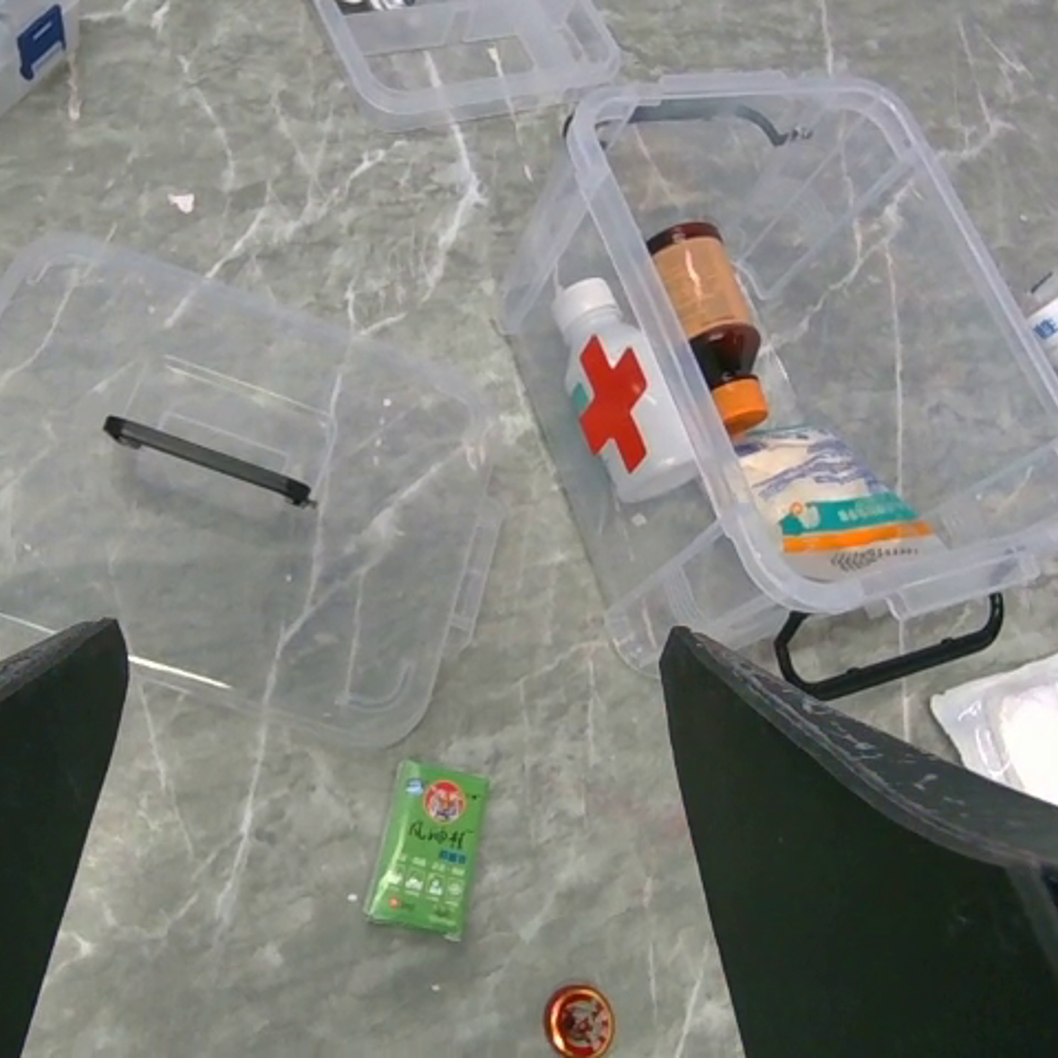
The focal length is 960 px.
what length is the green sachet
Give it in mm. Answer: Roughly 56 mm at its longest.
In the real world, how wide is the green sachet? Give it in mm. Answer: 35 mm or so.
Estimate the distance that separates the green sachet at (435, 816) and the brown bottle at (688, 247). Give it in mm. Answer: Approximately 290 mm.
